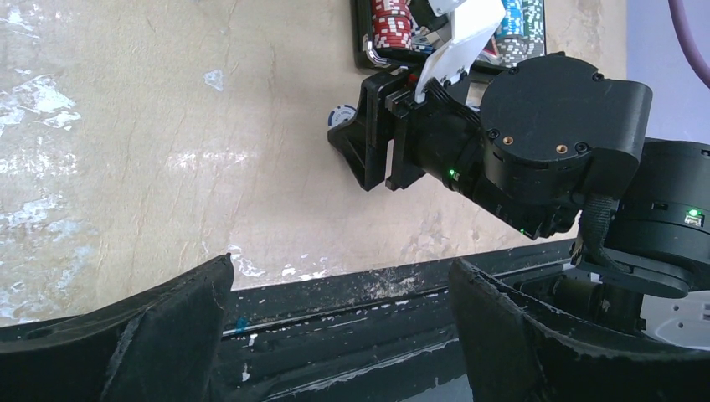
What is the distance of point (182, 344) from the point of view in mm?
101

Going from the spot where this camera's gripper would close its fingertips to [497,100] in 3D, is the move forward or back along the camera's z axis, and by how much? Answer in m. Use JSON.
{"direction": "forward", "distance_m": 0.019}

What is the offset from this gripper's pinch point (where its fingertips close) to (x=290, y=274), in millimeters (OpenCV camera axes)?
(-58, 41, 188)

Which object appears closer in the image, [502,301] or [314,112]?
[502,301]

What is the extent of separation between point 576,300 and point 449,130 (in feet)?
1.34

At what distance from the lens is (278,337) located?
32.8 centimetres

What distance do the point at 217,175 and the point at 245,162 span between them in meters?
0.03

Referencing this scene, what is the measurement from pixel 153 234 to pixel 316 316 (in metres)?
0.16

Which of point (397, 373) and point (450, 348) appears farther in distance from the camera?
point (450, 348)

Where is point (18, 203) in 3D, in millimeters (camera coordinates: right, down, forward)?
(-225, 0, 234)

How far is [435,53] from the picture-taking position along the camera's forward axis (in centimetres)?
22.0

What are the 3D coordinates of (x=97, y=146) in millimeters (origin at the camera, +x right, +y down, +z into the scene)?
(-189, -42, 256)

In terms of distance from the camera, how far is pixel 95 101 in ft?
0.83

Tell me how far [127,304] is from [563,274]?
1.992 feet

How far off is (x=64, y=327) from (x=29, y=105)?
0.24 m

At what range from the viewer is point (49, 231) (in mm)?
243

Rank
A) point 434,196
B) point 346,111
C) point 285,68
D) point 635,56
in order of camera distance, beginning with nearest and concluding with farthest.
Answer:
point 285,68 → point 346,111 → point 434,196 → point 635,56

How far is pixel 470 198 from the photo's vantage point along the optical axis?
25.1cm

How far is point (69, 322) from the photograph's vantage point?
8.0 cm

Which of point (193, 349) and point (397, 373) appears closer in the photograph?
point (193, 349)

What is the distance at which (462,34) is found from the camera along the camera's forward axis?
21.2cm

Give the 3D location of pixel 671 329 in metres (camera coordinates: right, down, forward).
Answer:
(0.342, 0.138, 0.391)

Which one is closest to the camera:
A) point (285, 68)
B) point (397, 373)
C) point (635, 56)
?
point (285, 68)

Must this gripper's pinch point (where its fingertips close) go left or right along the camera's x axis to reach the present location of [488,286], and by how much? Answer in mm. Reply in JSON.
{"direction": "right", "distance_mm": 46}

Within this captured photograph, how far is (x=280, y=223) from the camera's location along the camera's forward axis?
0.33m

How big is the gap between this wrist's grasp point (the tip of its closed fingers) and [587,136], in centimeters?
11.6

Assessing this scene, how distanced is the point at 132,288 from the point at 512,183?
0.28 metres
